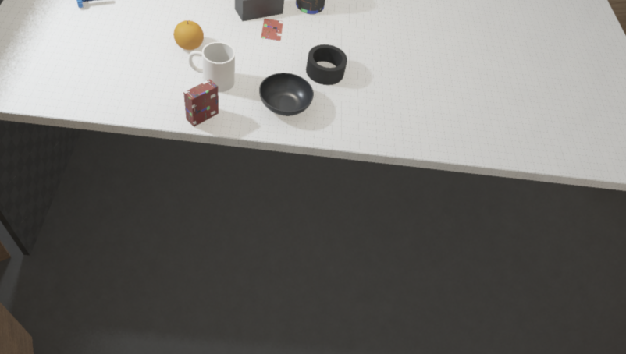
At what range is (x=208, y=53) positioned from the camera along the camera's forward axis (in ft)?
3.969

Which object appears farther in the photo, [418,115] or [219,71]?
[418,115]

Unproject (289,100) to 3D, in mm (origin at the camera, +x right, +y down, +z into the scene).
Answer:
(-58, -185, 1241)

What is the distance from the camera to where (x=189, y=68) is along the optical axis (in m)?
1.266

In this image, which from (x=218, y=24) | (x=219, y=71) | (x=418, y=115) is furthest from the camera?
(x=218, y=24)

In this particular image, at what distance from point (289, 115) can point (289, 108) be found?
0.162 feet

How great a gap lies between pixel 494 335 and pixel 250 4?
1295 millimetres

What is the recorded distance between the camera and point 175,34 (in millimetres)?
1262

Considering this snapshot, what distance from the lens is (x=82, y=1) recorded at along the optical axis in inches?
52.45

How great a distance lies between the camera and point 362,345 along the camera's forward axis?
1613 mm

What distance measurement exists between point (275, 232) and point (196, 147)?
47.9 centimetres

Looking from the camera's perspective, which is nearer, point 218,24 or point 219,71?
point 219,71

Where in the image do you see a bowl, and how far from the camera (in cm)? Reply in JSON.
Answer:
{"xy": [286, 93], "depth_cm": 125.3}

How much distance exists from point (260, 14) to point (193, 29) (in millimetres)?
230

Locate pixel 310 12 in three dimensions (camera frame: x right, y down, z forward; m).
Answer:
(-0.008, -0.468, 1.449)

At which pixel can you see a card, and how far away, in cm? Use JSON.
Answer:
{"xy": [272, 30], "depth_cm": 139.5}

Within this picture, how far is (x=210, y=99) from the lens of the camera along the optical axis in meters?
1.132

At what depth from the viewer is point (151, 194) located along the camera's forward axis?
183.4 cm

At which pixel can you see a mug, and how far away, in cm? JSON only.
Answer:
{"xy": [216, 69], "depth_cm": 117.4}

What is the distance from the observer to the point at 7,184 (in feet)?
4.749
